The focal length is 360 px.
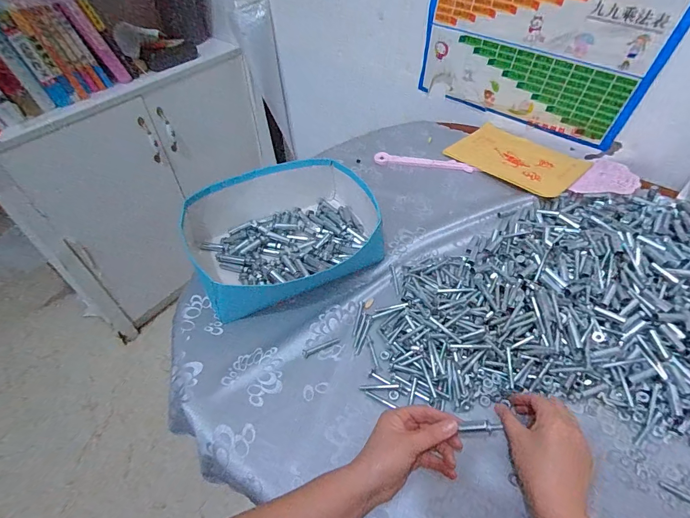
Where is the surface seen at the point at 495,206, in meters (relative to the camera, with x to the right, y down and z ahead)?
(0.296, -0.104, 0.714)

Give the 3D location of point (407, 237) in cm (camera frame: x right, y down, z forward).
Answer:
(11.4, -4.0, 66.3)

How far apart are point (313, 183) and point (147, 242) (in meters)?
0.90

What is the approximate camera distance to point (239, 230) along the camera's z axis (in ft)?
2.10

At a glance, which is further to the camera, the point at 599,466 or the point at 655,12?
the point at 655,12

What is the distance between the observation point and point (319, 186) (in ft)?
2.29

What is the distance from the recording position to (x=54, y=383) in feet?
4.32

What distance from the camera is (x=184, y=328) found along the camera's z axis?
1.780 feet

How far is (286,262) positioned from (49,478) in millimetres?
1118

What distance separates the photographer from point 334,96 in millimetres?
1311

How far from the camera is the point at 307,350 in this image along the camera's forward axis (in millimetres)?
515

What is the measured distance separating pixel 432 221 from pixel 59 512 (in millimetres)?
1268

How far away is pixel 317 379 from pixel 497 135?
2.398 feet

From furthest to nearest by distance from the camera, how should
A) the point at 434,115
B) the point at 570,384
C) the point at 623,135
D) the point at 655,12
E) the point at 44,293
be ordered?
the point at 44,293 → the point at 434,115 → the point at 623,135 → the point at 655,12 → the point at 570,384

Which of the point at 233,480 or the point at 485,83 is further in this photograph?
the point at 485,83

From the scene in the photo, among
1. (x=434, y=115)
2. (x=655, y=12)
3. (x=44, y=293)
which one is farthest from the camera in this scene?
(x=44, y=293)

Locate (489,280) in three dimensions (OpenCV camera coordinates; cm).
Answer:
(22.1, 3.3, 55.4)

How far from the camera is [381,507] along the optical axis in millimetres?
392

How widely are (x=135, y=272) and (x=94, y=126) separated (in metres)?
0.53

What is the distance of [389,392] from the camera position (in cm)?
47.3

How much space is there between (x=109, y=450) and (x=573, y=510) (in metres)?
1.28

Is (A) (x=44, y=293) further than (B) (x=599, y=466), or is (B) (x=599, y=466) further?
(A) (x=44, y=293)

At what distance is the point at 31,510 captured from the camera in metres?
1.01
